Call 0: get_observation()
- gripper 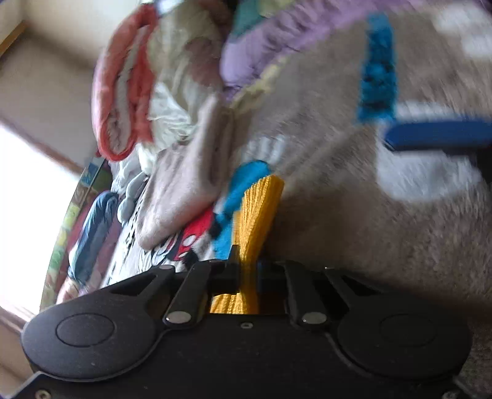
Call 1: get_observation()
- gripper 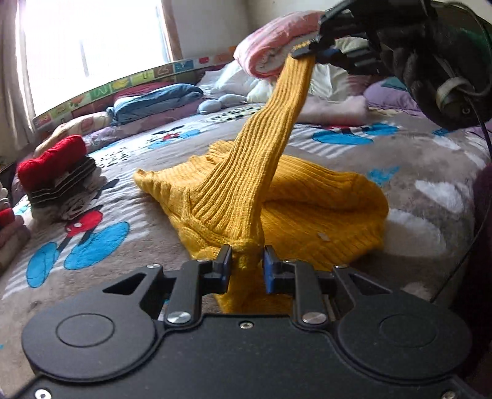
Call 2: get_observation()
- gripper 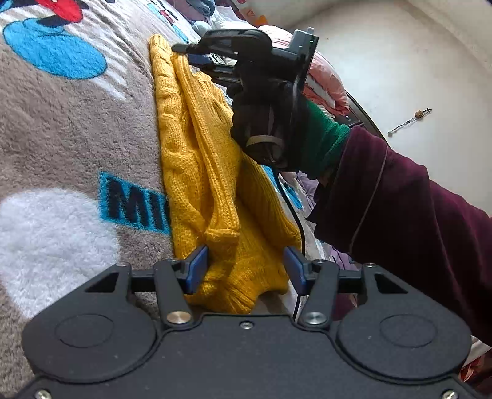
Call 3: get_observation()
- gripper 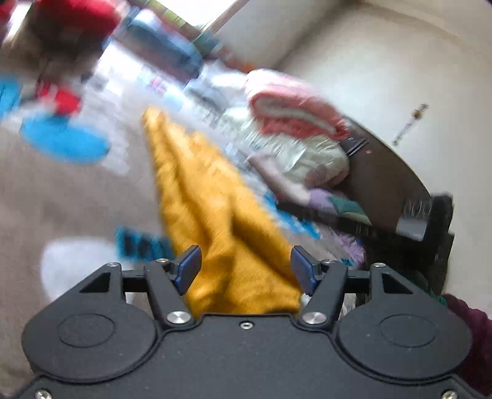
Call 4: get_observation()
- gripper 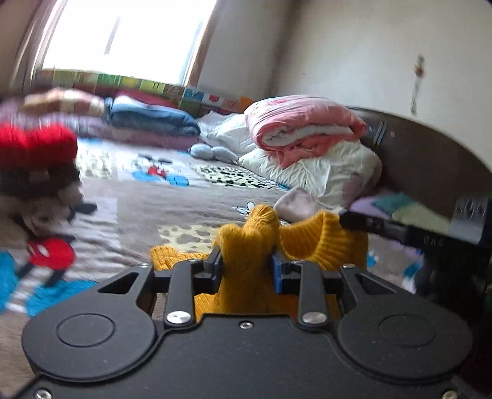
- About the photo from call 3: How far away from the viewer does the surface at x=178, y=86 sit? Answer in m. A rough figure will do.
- 0.96 meters
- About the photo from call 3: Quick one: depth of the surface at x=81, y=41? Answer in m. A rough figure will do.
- 0.27 meters
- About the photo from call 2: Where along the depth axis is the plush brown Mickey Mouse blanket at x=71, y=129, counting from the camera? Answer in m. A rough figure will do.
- 0.10 meters
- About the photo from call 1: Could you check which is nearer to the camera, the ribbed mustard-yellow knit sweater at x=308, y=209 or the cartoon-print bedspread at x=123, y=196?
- the ribbed mustard-yellow knit sweater
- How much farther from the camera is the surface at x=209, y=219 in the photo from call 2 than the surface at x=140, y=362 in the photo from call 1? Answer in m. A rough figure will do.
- 0.12 meters
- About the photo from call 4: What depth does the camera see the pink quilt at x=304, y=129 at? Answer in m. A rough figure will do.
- 1.03 meters
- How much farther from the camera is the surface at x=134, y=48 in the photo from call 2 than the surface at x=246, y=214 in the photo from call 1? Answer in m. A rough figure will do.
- 0.07 meters
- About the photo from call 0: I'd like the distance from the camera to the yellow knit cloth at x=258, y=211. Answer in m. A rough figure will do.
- 0.12 meters
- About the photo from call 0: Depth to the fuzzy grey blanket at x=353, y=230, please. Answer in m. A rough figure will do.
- 0.11 meters
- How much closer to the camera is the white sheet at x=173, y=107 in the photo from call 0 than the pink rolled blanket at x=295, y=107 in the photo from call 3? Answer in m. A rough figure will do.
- 0.55 meters
